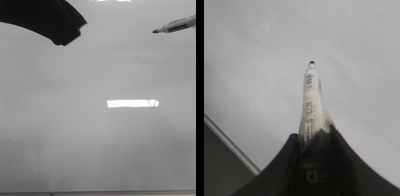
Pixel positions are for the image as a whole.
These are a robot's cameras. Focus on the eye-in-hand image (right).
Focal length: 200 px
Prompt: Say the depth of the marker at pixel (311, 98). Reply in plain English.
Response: Around 0.146 m.

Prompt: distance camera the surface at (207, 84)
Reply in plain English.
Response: Close to 0.418 m.

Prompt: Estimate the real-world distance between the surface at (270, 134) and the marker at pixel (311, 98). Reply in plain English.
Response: ~0.238 m

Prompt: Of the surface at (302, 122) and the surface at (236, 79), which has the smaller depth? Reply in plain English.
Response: The closer one is the surface at (302, 122).

